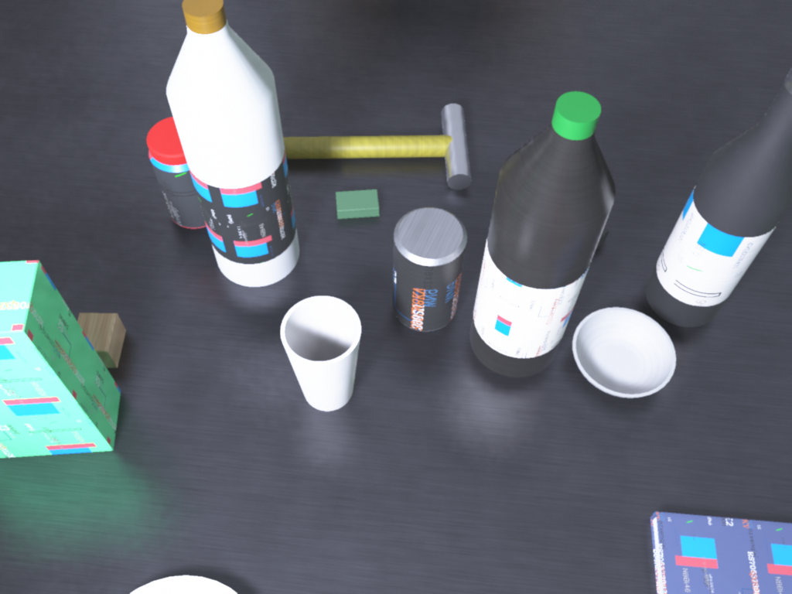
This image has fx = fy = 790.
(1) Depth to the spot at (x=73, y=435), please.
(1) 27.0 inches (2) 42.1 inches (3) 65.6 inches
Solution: 1
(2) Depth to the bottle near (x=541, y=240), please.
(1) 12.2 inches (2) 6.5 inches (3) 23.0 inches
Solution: 3
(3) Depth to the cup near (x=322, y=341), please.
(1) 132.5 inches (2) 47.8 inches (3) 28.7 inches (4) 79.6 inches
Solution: 3
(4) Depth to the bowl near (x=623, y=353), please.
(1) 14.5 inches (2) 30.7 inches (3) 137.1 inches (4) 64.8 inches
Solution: 2
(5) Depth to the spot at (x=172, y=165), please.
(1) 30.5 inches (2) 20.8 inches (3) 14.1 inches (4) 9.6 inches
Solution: 1
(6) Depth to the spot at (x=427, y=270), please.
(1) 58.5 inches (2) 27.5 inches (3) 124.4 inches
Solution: 2
